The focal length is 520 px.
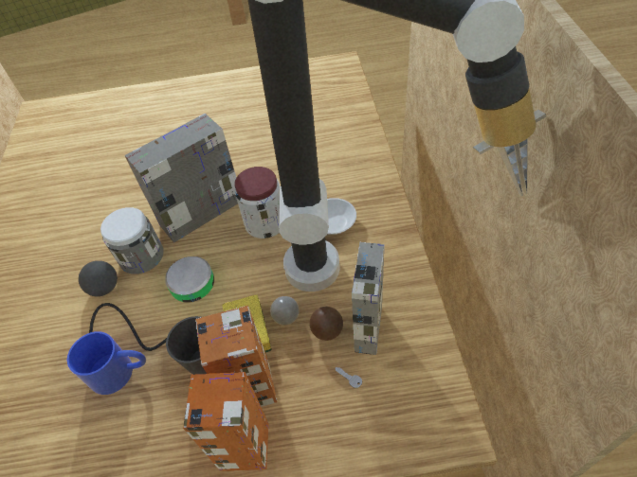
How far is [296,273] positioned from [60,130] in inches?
30.82

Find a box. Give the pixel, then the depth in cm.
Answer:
(236, 349), 66.9 cm

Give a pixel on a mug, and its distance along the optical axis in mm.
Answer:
(96,356), 871 mm

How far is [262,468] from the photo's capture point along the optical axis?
29.42 inches

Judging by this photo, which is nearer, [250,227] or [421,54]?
[250,227]

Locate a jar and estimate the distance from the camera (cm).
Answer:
[132,240], 92.0 cm

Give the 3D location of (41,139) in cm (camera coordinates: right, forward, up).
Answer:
(-68.5, 127.1, 24.5)

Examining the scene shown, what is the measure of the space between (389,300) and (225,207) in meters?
0.394

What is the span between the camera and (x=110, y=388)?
83.3 centimetres

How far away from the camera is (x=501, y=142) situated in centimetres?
71.8

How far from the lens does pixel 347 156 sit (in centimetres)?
114.9

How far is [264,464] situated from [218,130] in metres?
0.566

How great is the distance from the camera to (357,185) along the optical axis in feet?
3.581

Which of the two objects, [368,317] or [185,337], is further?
[185,337]

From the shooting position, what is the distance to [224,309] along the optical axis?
889 mm

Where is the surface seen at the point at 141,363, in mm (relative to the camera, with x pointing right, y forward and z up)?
(-288, 839, -205)

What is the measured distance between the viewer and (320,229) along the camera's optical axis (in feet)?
2.650

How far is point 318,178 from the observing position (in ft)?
2.518

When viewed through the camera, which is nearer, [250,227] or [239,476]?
[239,476]

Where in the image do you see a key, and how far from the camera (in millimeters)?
(351, 379), 826 millimeters

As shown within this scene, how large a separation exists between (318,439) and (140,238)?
0.469 meters
